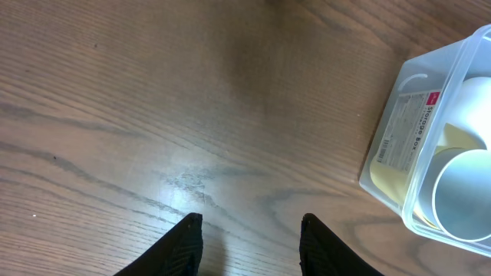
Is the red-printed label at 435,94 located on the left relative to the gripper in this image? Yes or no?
no
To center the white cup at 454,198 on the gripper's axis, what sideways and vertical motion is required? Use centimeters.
18 right, 6 down
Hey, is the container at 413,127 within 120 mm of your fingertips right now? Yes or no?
no
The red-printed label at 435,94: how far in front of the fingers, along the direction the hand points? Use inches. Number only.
5
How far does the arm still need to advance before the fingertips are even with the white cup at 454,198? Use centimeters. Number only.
10
